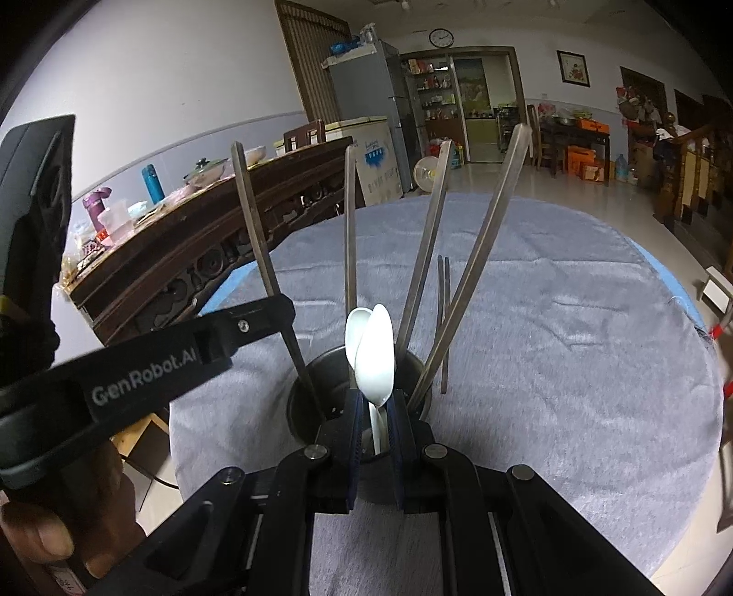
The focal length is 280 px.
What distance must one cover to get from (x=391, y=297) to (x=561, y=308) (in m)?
0.223

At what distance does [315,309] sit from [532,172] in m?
4.060

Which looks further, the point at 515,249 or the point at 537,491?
the point at 515,249

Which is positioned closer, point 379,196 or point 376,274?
point 376,274

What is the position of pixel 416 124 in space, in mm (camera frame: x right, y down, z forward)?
(561, -2470, 2841)

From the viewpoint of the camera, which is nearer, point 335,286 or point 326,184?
point 335,286

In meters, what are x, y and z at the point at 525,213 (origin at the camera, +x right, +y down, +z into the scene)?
(0.336, -0.239, 0.515)

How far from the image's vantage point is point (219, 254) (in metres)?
0.516

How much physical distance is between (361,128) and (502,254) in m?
1.836

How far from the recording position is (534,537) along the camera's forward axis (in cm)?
4.2

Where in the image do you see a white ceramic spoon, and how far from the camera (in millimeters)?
(377,355), 119 millimeters

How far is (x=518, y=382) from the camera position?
23.3 centimetres

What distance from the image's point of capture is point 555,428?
188 mm

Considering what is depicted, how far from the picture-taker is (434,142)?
3.399 meters

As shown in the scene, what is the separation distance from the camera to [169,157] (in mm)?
1036

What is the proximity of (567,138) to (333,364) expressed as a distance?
170.75 inches

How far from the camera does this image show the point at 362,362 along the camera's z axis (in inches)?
4.74

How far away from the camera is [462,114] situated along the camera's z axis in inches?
131.17
